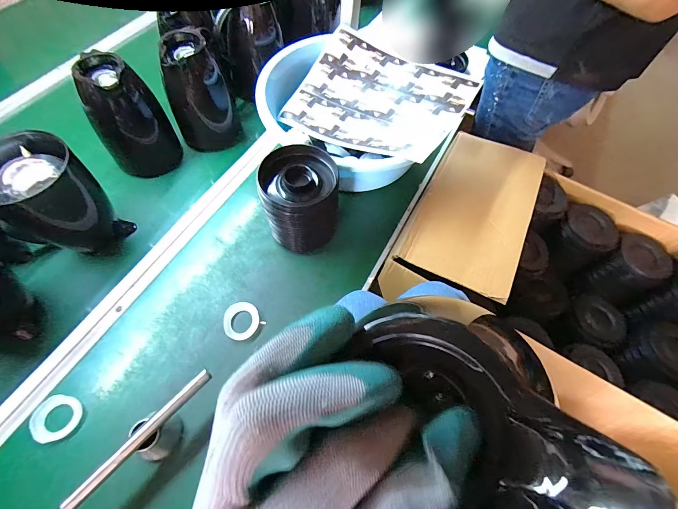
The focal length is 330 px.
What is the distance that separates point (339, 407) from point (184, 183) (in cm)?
70.9

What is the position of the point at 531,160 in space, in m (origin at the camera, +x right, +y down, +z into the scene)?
(0.422, -0.205, 0.719)

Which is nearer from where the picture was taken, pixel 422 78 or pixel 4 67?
pixel 422 78

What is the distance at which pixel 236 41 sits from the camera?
0.699 m

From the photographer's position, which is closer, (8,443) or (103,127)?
(8,443)

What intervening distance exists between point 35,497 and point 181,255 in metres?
0.377

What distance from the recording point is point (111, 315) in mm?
538

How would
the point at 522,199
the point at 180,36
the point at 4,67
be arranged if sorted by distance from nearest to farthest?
1. the point at 180,36
2. the point at 522,199
3. the point at 4,67

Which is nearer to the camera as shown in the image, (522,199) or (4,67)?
(522,199)

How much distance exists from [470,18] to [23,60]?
4.157 feet

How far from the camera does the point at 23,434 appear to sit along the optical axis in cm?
44.5

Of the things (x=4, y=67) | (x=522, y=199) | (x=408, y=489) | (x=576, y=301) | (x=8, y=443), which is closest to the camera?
(x=408, y=489)

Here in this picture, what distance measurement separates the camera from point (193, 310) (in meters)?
0.553

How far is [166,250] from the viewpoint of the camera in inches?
23.98

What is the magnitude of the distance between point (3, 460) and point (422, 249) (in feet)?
2.238

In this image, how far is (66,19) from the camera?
980 mm

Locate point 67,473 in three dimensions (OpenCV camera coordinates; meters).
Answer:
(-0.374, 0.301, 0.452)

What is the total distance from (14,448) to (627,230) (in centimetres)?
116.6

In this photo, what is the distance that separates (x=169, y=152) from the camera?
2.170 ft

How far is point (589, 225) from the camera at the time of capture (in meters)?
0.719

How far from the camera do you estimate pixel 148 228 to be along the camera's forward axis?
63.6 centimetres

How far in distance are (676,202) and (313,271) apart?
1775mm

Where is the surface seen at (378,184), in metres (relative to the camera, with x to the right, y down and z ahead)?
(0.077, -0.135, 0.634)
